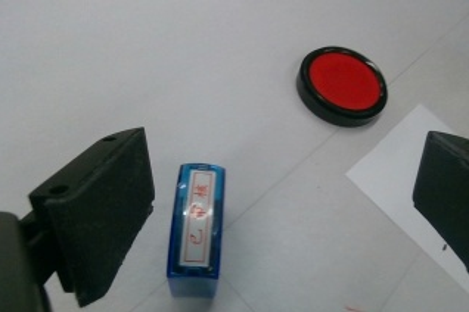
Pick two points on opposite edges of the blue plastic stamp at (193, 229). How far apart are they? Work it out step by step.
Real span ≈ 1.8 cm
Edge pixels: (171, 228), (220, 232)
Span in the image = √((220 − 171)² + (232 − 228)²) = 49 px
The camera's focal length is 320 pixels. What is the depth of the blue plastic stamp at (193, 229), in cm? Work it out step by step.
Distance = focal length × real span ÷ span in the image = 320 × 1.8 ÷ 49 = 11.8 cm
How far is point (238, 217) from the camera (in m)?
0.183
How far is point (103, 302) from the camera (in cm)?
15.0
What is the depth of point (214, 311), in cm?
15.8
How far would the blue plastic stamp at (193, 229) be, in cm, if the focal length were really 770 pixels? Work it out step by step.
Distance = focal length × real span ÷ span in the image = 770 × 1.8 ÷ 49 = 28.3 cm
